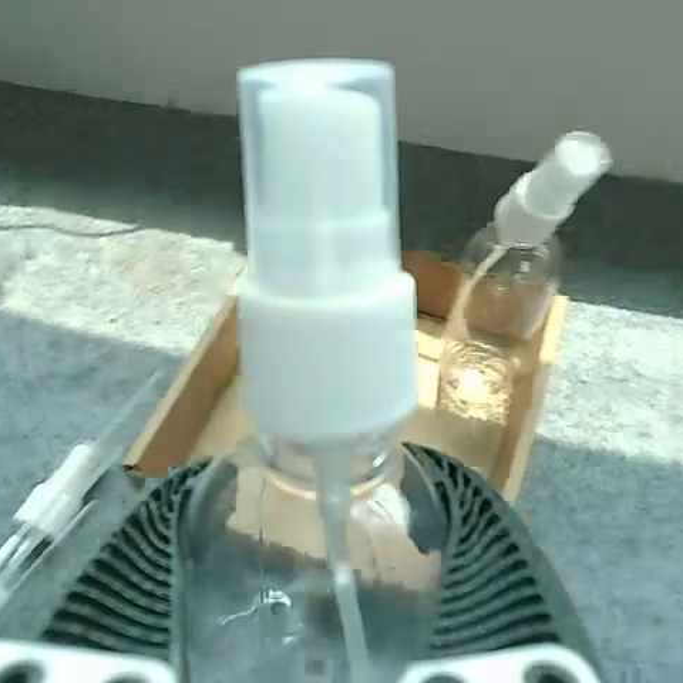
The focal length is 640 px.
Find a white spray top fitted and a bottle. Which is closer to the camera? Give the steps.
White spray top fitted: at (325, 292), depth ≈ 8.4 cm
Bottle: at (508, 283), depth ≈ 26.2 cm
Compare the depths: 8.4 < 26.2
Answer: white spray top fitted
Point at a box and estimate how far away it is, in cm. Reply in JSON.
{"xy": [199, 420], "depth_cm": 30.4}
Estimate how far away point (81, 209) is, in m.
0.404
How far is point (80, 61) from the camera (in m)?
0.455
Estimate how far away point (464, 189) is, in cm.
41.0
